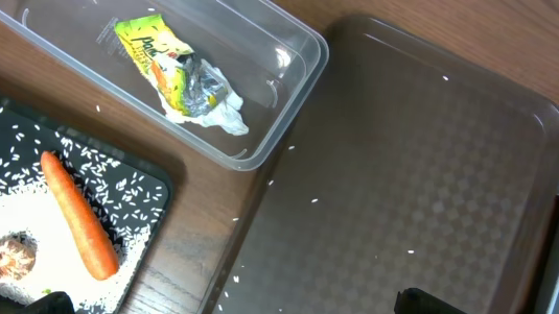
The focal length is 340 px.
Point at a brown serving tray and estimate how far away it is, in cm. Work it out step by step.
Position in the image: (405, 198)
Endpoints: (267, 182), (517, 299)
Apparent size = √((517 − 267)² + (299 − 182)²) = 276 px
Real size ≈ 29.1 cm
Depth = focal length × real size / apparent size = 340 × 29.1 / 276 = 35.8 cm
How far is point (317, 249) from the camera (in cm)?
35.3
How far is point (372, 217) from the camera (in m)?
0.36
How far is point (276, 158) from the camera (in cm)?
35.9
